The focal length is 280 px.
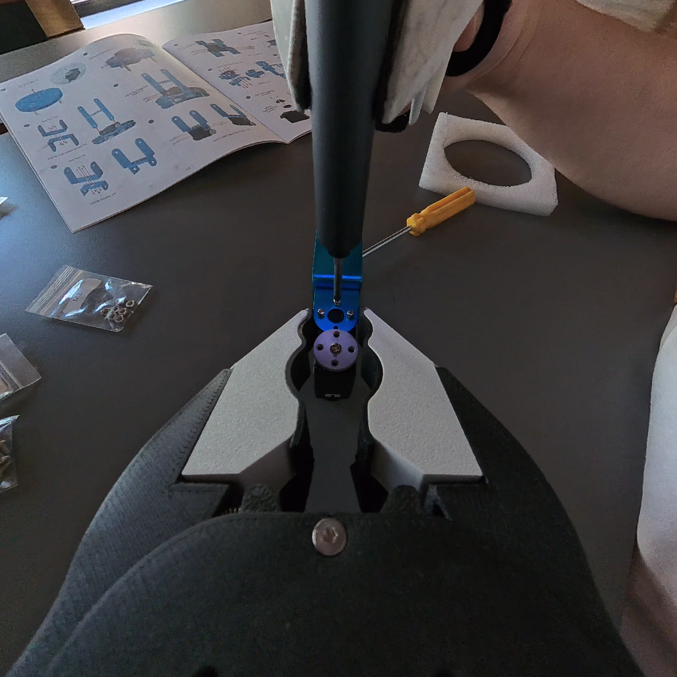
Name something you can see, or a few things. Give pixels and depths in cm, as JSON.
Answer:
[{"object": "open instruction booklet", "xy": [128, 121], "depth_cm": 28.3}, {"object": "blue metal bracket", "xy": [324, 296], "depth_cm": 14.1}, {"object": "yellow-handled screwdriver", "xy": [432, 214], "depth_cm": 22.8}, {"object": "purple round horn", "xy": [335, 348], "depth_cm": 12.6}, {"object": "small black servo", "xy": [332, 384], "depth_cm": 13.7}]

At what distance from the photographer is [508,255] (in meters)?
0.23

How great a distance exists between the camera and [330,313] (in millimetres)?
138

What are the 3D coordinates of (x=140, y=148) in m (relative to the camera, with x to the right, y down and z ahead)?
(-0.186, -0.178, 0.266)

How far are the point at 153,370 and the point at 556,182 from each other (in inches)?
14.95

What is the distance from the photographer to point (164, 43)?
0.38m

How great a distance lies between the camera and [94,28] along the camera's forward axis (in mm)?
405

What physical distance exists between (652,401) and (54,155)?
19.86 inches

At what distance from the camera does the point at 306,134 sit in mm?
299

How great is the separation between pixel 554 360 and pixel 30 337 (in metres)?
0.34

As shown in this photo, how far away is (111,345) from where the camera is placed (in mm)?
179

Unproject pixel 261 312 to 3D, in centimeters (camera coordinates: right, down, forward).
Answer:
(-5.3, -1.8, 19.5)

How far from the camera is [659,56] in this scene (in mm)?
175

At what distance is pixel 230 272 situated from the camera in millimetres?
210

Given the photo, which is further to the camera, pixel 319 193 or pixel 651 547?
pixel 651 547

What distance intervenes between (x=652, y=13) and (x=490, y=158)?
602.1 cm

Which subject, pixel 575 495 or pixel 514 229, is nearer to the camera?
pixel 575 495
